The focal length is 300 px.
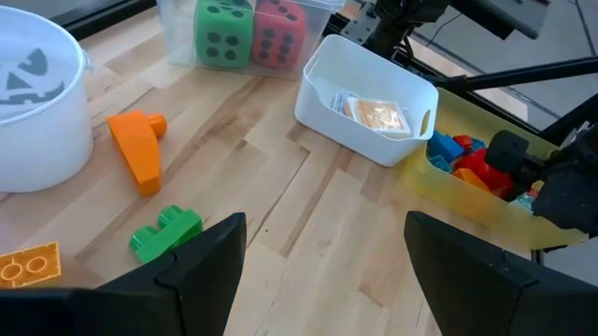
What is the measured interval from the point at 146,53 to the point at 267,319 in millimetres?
407

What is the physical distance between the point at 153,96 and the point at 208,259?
1.316 ft

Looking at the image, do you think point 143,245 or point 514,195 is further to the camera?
point 514,195

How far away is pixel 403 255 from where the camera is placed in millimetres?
386

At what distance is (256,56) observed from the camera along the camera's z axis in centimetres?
46.2

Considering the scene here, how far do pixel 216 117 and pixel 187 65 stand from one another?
0.356 ft

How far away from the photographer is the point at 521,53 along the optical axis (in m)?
2.629

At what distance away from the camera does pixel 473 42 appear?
8.089 ft

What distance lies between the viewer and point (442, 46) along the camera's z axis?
7.501 ft

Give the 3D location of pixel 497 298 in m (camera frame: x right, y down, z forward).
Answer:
(0.042, 0.027, 0.064)

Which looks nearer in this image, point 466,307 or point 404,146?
point 466,307

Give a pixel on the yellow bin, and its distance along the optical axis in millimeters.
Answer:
(439, 183), 419 millimeters

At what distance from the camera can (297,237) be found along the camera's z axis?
0.359 m

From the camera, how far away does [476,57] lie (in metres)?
2.344

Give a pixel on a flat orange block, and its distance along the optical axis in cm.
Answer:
(26, 263), 25.7 cm

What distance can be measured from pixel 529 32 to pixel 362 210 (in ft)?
2.620

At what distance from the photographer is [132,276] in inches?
2.45

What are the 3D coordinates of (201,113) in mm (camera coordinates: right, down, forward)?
(-139, -80, 418)

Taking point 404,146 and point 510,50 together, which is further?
point 510,50
